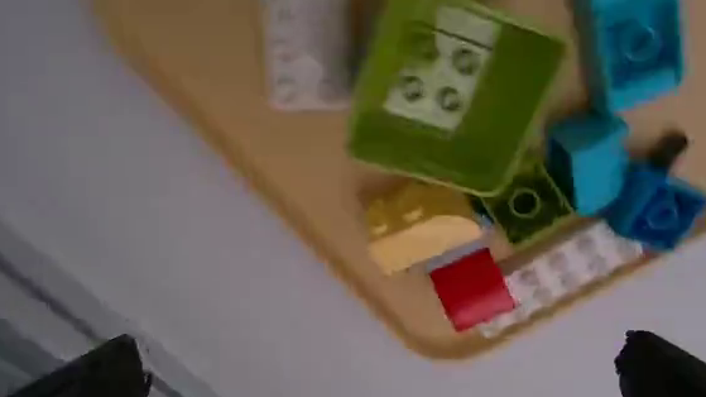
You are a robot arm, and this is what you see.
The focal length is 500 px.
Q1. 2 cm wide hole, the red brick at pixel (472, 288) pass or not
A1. Nope

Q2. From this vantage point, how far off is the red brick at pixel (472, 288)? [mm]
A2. 239 mm

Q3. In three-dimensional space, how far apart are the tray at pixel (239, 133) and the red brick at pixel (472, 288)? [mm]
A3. 131 mm

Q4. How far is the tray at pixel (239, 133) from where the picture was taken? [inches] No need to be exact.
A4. 9 in

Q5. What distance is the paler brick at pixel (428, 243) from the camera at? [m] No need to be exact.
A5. 0.22 m

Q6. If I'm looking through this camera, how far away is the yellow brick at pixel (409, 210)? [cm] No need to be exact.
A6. 22 cm

